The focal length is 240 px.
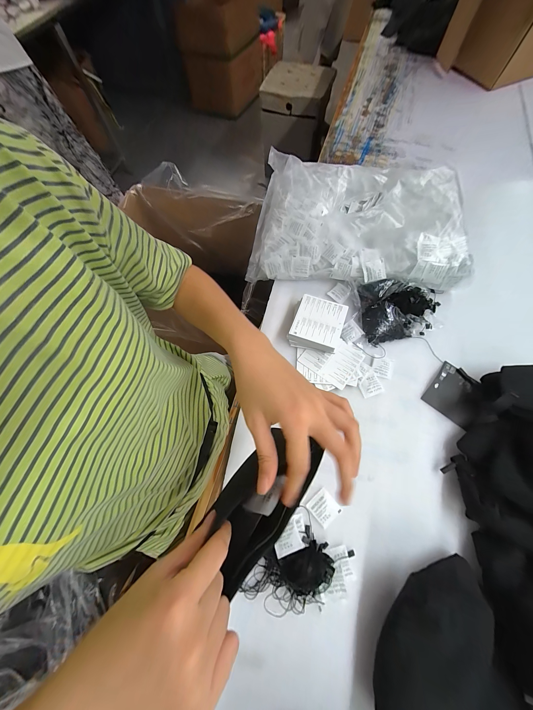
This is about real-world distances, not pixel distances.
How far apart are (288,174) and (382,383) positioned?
0.53m

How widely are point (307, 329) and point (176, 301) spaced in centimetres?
24.1

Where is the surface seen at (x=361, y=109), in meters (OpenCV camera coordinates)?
(0.371, -0.957, 0.922)

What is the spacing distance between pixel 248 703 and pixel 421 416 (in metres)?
0.46

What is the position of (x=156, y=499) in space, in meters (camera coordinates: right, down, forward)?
(-0.133, 0.175, 0.288)

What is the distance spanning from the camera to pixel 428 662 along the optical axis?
25.6cm

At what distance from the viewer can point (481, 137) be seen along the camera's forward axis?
0.85m

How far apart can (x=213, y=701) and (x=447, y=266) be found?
0.64 m

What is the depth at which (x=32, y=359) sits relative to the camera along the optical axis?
0.16m

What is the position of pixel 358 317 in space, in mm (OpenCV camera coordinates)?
(194, -79, 497)

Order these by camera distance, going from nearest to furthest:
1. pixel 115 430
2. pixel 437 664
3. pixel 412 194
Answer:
pixel 115 430 → pixel 437 664 → pixel 412 194

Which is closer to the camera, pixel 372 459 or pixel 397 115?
pixel 372 459

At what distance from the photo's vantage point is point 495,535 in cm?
33.4

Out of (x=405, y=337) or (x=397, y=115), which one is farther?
(x=397, y=115)

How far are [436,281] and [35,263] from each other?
0.62 metres

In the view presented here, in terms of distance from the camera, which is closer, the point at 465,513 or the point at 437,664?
the point at 437,664

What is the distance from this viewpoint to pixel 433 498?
0.37m

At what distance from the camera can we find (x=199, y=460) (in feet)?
1.13

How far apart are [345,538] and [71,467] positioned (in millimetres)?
372

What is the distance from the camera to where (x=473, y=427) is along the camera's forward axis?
0.41 metres

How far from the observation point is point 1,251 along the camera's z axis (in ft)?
0.49

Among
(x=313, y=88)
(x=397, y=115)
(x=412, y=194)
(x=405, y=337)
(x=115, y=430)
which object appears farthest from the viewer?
(x=313, y=88)

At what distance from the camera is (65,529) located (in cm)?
18.3
